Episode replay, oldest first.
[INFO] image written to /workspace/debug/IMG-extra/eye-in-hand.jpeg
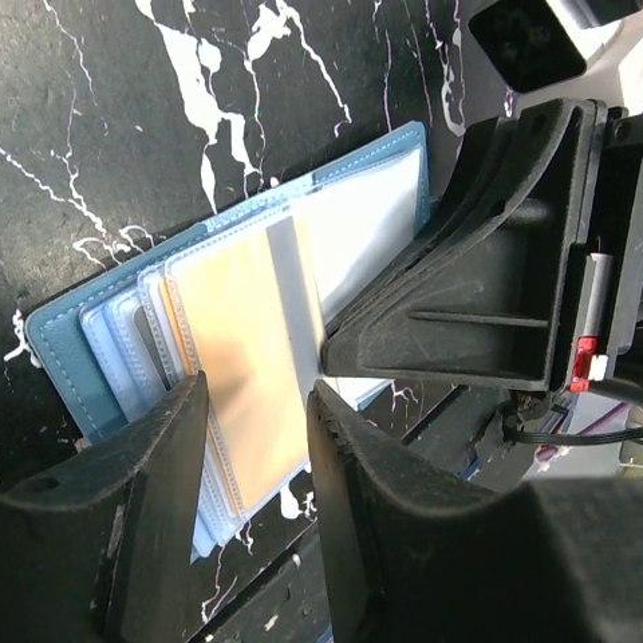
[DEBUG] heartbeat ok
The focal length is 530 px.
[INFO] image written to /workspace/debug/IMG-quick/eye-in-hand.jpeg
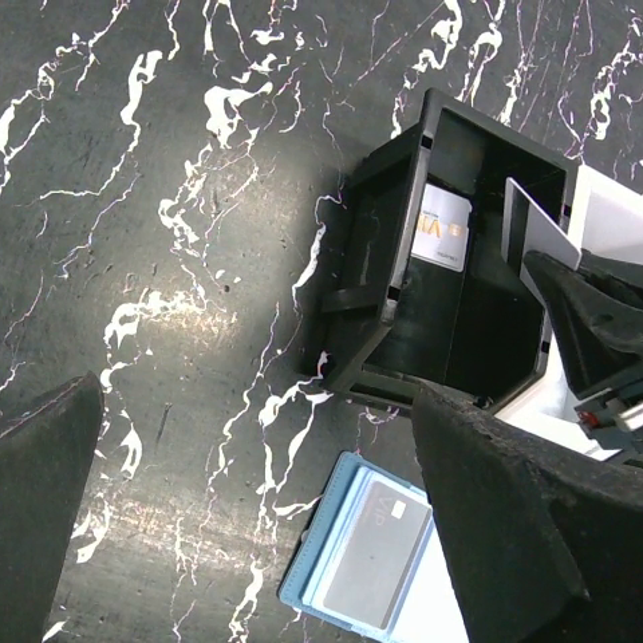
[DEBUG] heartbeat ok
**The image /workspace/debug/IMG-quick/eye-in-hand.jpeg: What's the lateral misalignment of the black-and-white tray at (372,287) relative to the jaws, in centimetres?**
Something like 6.2 cm to the right.

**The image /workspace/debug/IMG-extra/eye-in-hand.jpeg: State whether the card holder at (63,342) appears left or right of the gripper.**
Pretty sure it's left.

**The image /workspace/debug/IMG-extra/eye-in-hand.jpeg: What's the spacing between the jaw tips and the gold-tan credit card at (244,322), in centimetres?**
Something like 2.3 cm.

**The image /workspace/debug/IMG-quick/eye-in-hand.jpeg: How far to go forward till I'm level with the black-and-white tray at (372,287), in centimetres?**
The black-and-white tray at (372,287) is 12.3 cm ahead.

